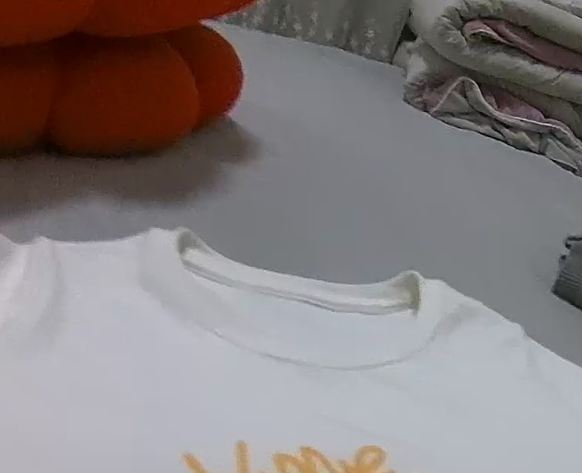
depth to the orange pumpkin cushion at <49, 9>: 32.3 centimeters.
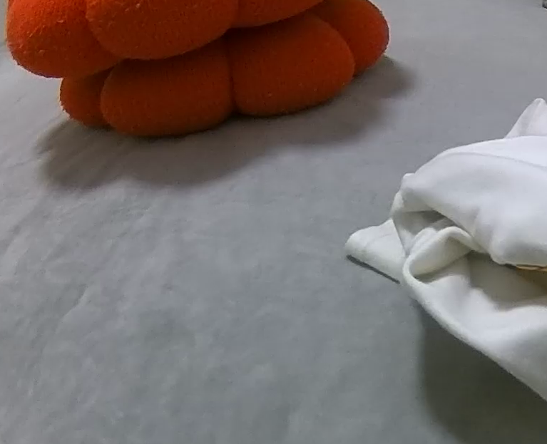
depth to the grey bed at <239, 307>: 30.1 centimeters.
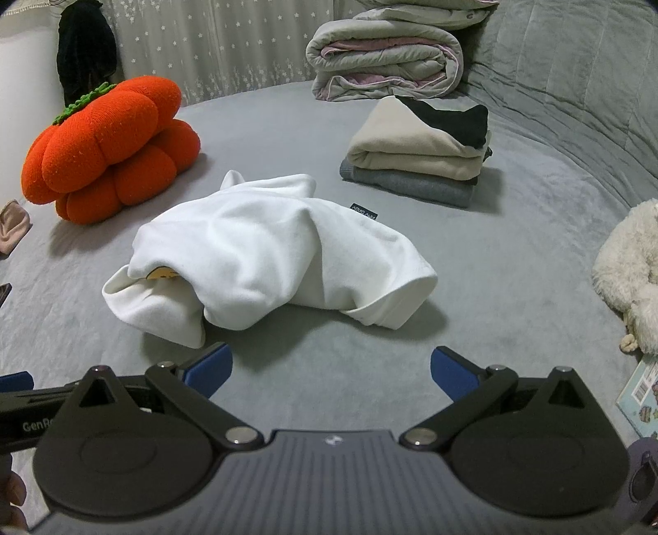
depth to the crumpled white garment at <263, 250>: 23.8 centimeters.
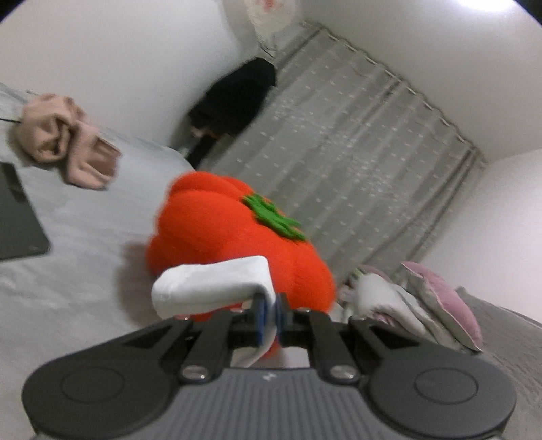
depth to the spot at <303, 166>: 225.2 centimeters.
